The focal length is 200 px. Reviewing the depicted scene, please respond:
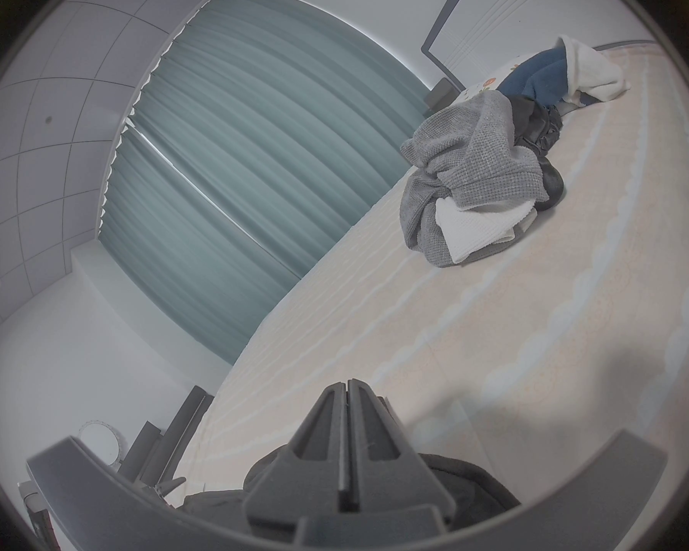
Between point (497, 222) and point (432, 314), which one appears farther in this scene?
point (432, 314)

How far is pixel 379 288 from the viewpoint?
315 mm

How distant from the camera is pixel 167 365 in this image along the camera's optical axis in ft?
5.143

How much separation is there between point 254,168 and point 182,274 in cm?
124.3

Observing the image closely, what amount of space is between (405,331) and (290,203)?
134.1 cm

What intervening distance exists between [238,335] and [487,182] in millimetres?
2254

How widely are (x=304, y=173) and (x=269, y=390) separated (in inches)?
50.88

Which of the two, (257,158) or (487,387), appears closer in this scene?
(487,387)

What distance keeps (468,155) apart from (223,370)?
2785 millimetres

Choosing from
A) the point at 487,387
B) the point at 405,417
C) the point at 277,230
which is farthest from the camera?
the point at 277,230

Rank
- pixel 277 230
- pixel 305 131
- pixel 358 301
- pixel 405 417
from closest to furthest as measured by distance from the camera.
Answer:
pixel 405 417
pixel 358 301
pixel 305 131
pixel 277 230

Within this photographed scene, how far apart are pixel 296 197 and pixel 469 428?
1441 mm

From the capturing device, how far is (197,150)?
1.165m

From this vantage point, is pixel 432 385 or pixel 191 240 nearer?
pixel 432 385

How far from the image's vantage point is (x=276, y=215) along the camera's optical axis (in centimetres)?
136.7

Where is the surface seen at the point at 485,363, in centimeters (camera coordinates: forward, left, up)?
(11.1, -9.6, -5.9)

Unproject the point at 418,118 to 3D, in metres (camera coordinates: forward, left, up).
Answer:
(1.120, -0.518, 1.089)

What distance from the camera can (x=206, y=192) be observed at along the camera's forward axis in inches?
51.17

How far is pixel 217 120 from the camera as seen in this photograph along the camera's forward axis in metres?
1.080

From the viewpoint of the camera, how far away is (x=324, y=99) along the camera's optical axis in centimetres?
106.0

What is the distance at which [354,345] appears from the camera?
25.9 cm

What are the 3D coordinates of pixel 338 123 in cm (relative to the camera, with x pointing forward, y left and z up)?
(112.9, 3.6, 100.5)

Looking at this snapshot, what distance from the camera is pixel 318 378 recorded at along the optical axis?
267mm
